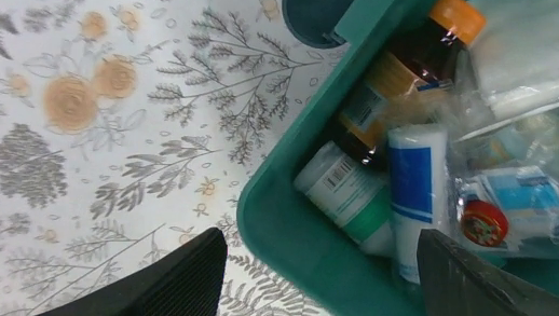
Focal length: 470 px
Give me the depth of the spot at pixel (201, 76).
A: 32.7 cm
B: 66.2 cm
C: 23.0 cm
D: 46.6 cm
A
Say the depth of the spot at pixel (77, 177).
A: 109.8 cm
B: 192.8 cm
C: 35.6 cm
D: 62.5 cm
C
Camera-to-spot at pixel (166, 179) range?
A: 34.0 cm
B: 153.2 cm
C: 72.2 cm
A
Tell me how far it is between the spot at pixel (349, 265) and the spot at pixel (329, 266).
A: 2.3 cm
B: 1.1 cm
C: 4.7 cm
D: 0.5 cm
A
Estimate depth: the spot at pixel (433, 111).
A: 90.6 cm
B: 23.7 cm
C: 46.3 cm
B
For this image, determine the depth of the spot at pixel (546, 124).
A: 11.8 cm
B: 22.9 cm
B
